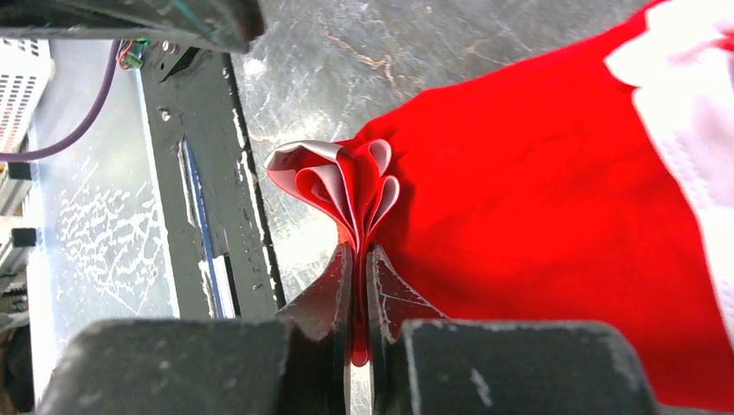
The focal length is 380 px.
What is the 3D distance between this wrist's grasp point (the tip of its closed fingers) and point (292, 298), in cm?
8.9

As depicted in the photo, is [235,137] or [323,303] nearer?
[323,303]

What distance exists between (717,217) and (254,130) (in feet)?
0.743

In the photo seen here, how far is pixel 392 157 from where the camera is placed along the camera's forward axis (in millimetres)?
156

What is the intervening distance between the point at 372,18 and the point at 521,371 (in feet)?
0.625

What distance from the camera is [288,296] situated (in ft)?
0.725

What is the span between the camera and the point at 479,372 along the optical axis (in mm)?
31

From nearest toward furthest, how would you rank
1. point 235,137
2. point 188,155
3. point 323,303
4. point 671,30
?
point 323,303 → point 671,30 → point 235,137 → point 188,155

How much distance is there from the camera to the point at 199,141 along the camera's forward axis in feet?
0.924

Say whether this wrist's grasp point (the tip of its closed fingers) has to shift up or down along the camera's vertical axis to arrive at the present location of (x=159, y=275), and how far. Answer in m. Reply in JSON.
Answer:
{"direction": "down", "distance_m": 0.039}

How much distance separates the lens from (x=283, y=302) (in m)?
0.224

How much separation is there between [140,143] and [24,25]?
0.266 meters

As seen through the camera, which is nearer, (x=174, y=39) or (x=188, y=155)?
(x=174, y=39)

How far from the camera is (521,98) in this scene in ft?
0.427

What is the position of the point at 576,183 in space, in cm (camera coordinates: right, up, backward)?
(6.7, 0.8, -11.8)

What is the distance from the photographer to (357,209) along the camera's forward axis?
0.144 metres

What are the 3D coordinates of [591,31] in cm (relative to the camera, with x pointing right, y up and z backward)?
(7.9, 6.2, -12.9)

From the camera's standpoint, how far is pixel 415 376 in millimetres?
31

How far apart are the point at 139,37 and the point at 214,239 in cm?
18.6

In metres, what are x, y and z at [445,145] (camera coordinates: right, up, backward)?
(0.030, 0.024, -0.142)

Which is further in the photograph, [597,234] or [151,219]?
[151,219]

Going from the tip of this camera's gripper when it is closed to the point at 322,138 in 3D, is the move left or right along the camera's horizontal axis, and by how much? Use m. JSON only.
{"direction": "left", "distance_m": 0.022}

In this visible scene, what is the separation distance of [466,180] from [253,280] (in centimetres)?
16.2

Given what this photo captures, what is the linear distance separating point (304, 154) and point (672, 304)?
0.457 ft

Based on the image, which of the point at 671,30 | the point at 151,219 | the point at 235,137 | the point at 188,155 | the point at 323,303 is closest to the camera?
the point at 323,303

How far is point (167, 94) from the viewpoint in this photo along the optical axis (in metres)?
0.311

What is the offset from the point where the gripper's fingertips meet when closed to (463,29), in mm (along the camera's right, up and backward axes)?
(43, 93, -8)
